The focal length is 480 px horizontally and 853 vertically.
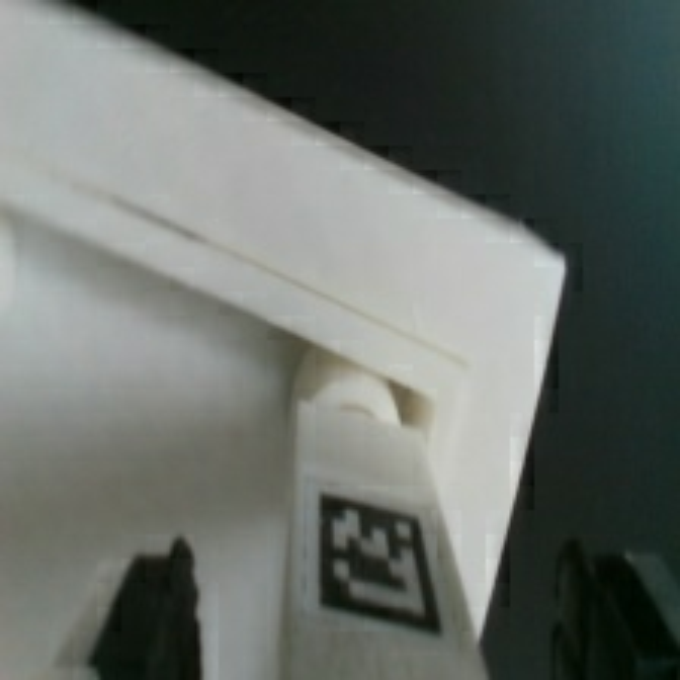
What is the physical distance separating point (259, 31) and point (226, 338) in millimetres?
52

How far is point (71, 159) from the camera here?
109 millimetres

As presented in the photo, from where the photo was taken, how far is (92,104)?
107mm

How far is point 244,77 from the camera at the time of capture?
0.136 metres

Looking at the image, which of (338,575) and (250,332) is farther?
(250,332)

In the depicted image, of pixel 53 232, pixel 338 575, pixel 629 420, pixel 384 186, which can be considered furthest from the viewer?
pixel 629 420

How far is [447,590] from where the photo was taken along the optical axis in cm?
8.3

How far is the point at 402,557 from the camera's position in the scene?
3.38 inches

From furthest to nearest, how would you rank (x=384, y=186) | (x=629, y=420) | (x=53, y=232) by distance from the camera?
(x=629, y=420), (x=53, y=232), (x=384, y=186)

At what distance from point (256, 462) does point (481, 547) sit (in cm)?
7.0

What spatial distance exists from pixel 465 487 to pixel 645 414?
7.7cm

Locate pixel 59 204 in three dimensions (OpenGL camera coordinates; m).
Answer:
(-0.066, 0.017, -0.111)

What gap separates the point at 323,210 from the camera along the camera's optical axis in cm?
11.5

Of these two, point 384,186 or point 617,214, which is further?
point 617,214

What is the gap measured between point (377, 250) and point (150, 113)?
5.5cm

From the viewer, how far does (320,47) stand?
136mm

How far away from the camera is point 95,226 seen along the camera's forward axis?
0.112 meters

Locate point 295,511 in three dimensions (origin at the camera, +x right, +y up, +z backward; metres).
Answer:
(-0.009, -0.018, -0.089)

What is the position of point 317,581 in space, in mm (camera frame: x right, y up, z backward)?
(-5, -23, -78)

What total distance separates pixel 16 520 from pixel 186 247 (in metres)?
0.089

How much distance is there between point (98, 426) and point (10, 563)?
4.1 cm

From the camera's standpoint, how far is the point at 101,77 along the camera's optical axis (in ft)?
0.349

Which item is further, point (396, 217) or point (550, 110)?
point (550, 110)
